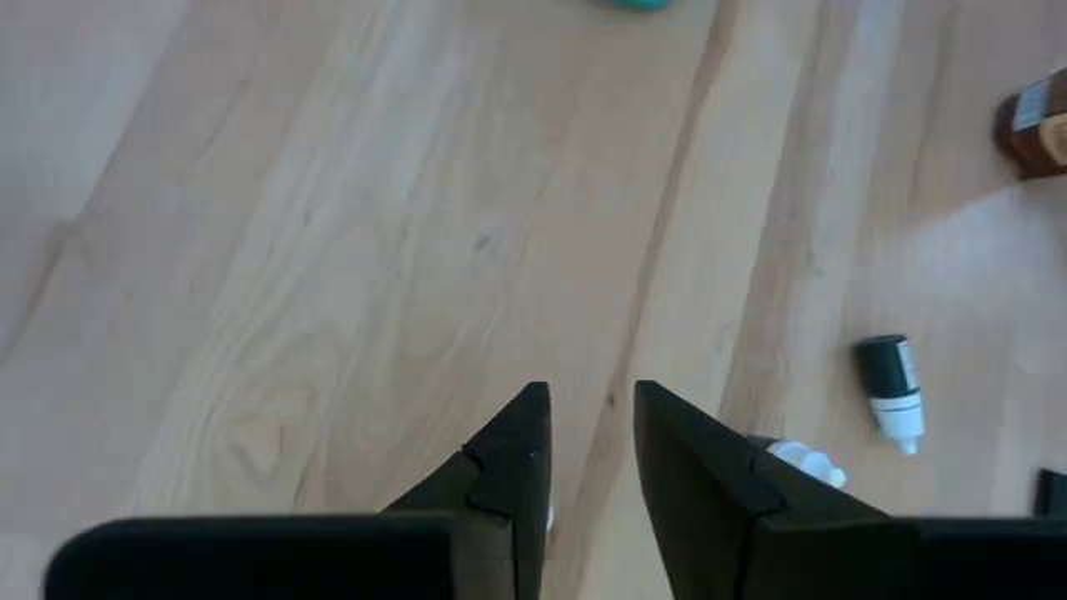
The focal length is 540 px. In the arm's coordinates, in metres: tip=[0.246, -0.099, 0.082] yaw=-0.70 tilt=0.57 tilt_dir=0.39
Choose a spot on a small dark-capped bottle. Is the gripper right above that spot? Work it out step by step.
Small dark-capped bottle: pixel (887, 387)
Going straight down, the gripper lands at: (495, 393)
Error right in the image ~ 0.161 m
Error up in the image ~ 0.002 m
Image right, in the arm's axes = (cos(yaw), sin(yaw)) = (cos(-0.70), sin(-0.70)) = (0.765, -0.644)
Image up, in the arm's axes = (-sin(yaw), cos(yaw)) = (0.644, 0.765)
Move = error right * image right + error up * image up = 0.161 * (0.765, -0.644) + 0.002 * (0.644, 0.765) = (0.124, -0.102) m
New position = tip + move = (0.246, -0.099) + (0.124, -0.102) = (0.370, -0.201) m
Distance to move = sqrt(0.124**2 + (-0.102)**2) = 0.161 m
Lined up (within 0.02 m)? 0.161 >= 0.02, so no
